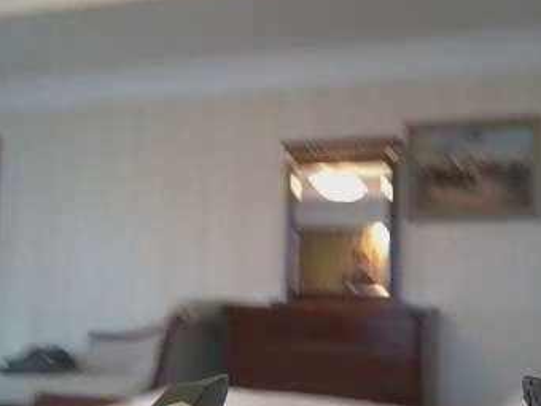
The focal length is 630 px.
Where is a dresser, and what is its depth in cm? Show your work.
Pixel: (360, 351)
Edge pixels: (225, 334), (431, 356)
Span in pixels = sqrt((431 - 225)^2 + (356 - 334)^2) = 207 px
Physical span: about 110.9 cm
Distance = focal length * physical span / span in pixels = 630 * 110.9 / 207 = 337.5 cm
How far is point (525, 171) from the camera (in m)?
3.421
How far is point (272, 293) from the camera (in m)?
3.751
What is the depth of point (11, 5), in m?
3.251
